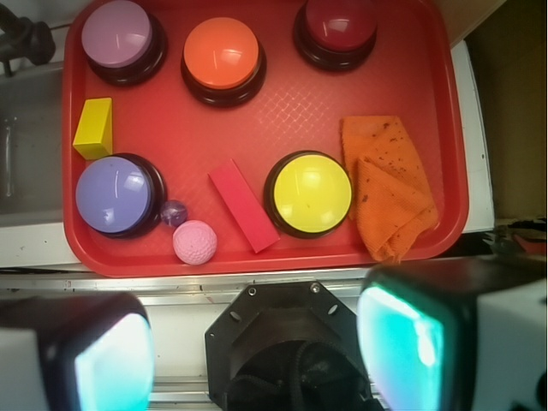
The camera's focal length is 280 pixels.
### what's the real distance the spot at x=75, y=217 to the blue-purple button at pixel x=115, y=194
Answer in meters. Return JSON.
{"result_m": 0.061}

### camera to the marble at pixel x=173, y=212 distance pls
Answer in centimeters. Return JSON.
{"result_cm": 25.8}

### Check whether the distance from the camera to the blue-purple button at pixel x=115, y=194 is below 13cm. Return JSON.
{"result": false}

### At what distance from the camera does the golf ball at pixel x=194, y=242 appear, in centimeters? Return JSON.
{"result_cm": 24.9}

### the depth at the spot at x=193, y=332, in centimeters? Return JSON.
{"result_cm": 28.1}

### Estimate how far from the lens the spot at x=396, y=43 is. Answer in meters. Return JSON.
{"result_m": 0.299}

